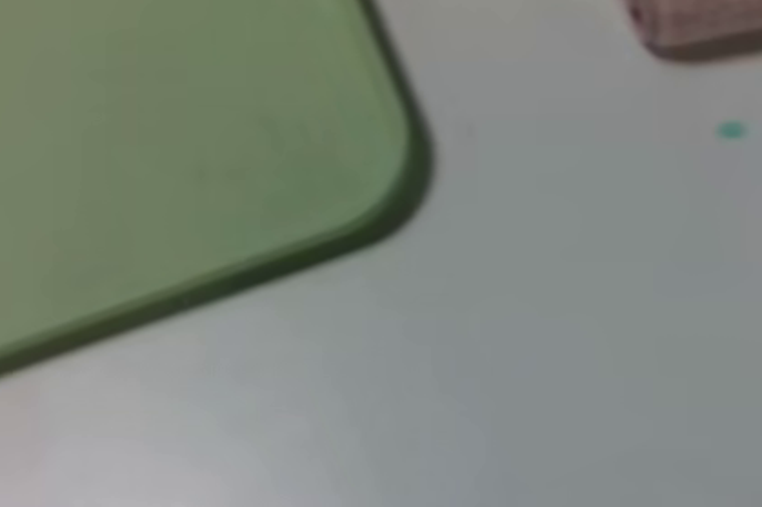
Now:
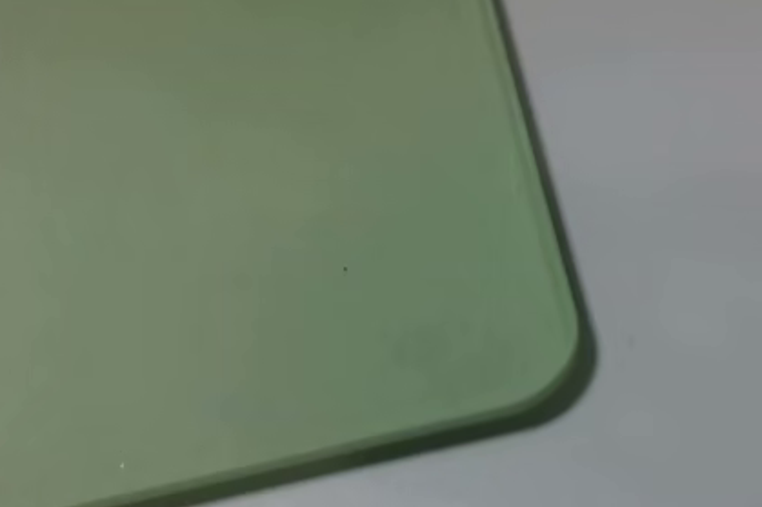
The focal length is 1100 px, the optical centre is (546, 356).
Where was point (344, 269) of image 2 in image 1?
[127, 78]
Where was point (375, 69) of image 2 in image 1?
out of view
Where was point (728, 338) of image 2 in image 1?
[576, 119]
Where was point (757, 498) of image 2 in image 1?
[621, 297]
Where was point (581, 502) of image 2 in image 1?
[436, 323]
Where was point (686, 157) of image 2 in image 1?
out of view
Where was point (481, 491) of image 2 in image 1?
[326, 324]
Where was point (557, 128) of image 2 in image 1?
out of view
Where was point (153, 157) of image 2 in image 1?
out of view
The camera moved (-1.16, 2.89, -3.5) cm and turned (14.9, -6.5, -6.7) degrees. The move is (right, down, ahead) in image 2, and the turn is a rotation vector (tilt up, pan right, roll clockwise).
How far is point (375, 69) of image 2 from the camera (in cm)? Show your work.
In image 1: out of view, so can't triangulate
Depth by eye ~ 50.3 cm
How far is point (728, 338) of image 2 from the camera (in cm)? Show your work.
In image 1: (576, 119)
Lens distortion: small
Corrected for the turn = (576, 119) rotated by (-14.9, 6.5, 6.7) degrees = (711, 420)
Disparity in y = 420 - 338 = 82 px
Pixels from centre = 420 - 356 = 64 px
Depth = (focal length * move down - pixels from centre * move ahead) / disparity = (1100 * 2.89 - 64 * (-3.5)) / 82 = (3179 - (-224)) / 82 = 3403 / 82 = 41.5 cm
